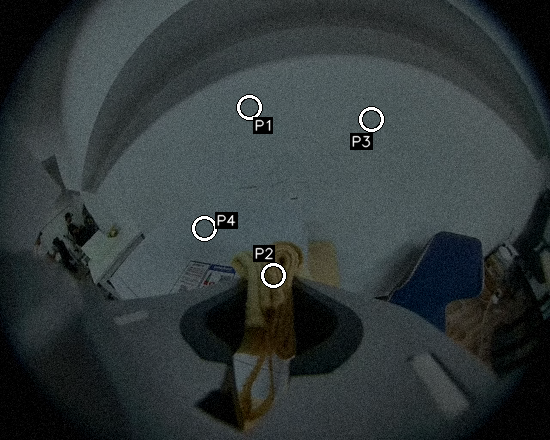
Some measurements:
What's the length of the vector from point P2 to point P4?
9.2 inches
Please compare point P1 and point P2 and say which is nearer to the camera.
point P2
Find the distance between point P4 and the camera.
10.6 inches
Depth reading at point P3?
9.9 inches
